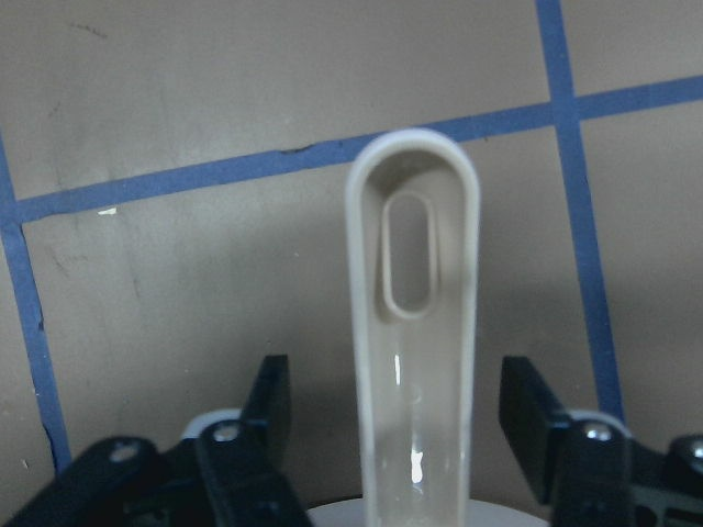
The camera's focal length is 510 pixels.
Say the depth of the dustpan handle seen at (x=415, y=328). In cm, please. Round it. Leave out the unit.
17

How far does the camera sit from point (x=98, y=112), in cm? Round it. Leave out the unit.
22

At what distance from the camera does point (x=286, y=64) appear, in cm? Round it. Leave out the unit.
22

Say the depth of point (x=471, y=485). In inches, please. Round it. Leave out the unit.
8

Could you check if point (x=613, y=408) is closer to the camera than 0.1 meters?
no

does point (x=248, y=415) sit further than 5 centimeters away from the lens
yes

